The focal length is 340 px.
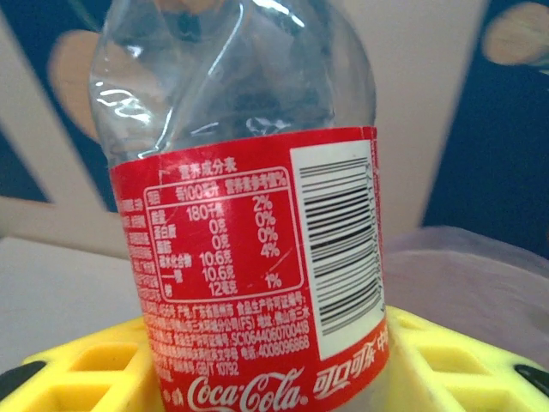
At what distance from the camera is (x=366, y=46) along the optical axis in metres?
0.33

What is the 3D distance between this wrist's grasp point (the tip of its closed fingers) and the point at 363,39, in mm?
313

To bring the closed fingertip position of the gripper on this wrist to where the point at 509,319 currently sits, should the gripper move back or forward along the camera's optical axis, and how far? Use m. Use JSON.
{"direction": "forward", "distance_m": 0.202}

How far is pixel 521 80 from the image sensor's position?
1.021 ft

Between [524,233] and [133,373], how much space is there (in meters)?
0.50

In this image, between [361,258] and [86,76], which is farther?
[86,76]

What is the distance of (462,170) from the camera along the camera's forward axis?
38.6 cm

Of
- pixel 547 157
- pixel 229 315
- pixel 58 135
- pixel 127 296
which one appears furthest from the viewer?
pixel 127 296

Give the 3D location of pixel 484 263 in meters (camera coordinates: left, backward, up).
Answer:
(-0.176, -0.279, -0.048)

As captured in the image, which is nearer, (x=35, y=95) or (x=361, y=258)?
(x=361, y=258)

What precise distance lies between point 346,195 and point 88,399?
0.06 m

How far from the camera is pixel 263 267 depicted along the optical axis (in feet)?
0.18

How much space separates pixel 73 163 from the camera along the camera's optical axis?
0.56 metres

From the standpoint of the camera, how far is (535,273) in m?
0.26

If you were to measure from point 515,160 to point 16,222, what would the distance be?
3.032ft

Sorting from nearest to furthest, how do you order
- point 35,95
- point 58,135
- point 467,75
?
point 467,75
point 35,95
point 58,135

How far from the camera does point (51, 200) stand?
0.65 metres

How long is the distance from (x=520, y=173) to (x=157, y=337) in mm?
433

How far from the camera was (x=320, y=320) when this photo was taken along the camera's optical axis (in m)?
0.06

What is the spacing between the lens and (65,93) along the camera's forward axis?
469mm

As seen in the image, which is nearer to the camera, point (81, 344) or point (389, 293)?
point (81, 344)

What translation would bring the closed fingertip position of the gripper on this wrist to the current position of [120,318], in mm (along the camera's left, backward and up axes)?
(275, -507, -169)

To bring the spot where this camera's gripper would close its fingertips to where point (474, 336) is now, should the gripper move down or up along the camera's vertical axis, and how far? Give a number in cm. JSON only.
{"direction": "down", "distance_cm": 9.5}

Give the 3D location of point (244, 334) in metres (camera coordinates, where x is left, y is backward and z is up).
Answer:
(0.004, -0.054, -0.021)

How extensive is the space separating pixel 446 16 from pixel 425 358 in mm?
324

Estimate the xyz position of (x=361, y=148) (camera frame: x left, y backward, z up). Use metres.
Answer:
(-0.017, -0.063, 0.011)
